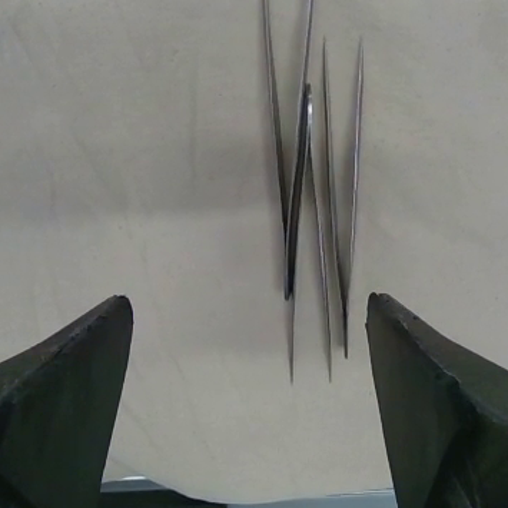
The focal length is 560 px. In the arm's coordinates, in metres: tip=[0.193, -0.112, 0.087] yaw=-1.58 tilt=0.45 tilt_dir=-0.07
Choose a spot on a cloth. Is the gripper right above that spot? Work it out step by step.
Cloth: pixel (53, 16)
Where the gripper would land: (251, 199)
Error right in the image: about -0.067 m
Error up in the image: about 0.067 m
Image right, in the arm's axes = (cos(yaw), sin(yaw)) = (cos(-1.58), sin(-1.58)) = (-0.009, -1.000)
Image up, in the arm's axes = (-sin(yaw), cos(yaw)) = (1.000, -0.009)
Move = error right * image right + error up * image up = -0.067 * (-0.009, -1.000) + 0.067 * (1.000, -0.009) = (0.068, 0.066) m
New position = tip + move = (0.193, -0.112) + (0.068, 0.066) = (0.261, -0.046) m
Distance to move = sqrt(0.068^2 + 0.066^2) = 0.095 m
Lined up (within 0.02 m)? 0.095 >= 0.02, so no
